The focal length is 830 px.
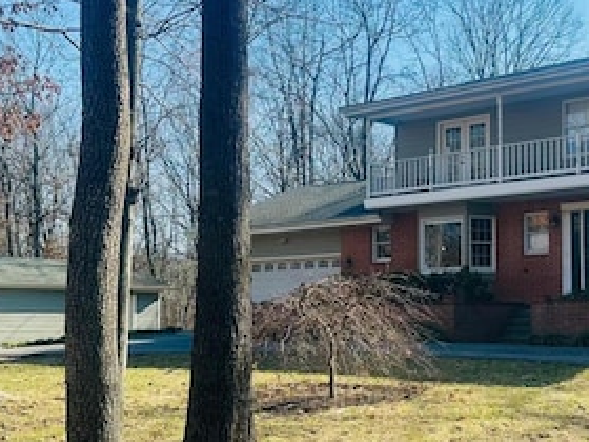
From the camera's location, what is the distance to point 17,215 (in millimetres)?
42499

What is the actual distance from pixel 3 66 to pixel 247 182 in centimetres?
758

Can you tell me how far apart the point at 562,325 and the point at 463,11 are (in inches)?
910

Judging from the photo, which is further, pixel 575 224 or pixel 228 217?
pixel 575 224

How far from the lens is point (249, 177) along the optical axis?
5.71 meters

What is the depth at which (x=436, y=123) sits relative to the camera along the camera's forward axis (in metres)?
23.1

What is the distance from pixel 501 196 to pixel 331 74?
758 inches

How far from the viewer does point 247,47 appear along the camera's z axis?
5.80 meters

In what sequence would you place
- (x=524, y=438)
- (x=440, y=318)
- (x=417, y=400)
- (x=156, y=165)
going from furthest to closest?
(x=156, y=165), (x=440, y=318), (x=417, y=400), (x=524, y=438)

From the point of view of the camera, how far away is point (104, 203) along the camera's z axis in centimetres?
278

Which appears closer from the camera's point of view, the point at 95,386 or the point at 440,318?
the point at 95,386

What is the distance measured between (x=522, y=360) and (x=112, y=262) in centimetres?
1130

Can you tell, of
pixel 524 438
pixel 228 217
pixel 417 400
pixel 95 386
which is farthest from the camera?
pixel 417 400

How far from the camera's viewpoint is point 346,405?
918 centimetres

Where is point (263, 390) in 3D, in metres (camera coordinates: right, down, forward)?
(-0.36, 2.14, 10.51)

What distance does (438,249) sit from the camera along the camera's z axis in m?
22.1

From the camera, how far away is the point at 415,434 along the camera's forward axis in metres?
7.41

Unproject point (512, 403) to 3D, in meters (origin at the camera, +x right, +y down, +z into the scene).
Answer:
(2.39, 2.01, 8.81)

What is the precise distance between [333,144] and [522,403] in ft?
101

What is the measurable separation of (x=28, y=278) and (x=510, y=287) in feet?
56.6

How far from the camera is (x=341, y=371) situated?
12422 millimetres

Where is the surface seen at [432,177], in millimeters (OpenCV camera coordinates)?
(3593, -1124, 21274)

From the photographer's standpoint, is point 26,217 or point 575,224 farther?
point 26,217
